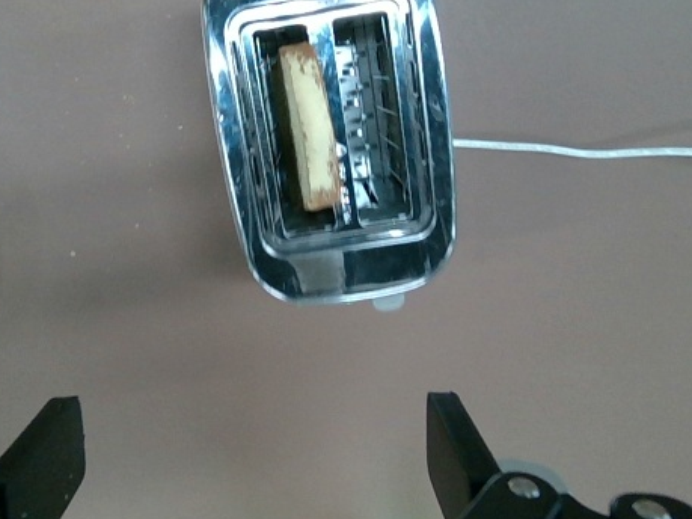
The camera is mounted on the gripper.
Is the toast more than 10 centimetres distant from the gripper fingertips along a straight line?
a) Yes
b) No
a
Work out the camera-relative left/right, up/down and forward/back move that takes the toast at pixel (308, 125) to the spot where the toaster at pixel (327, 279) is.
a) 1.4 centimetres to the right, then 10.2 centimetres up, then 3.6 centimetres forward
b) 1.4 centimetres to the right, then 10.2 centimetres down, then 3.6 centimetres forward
b
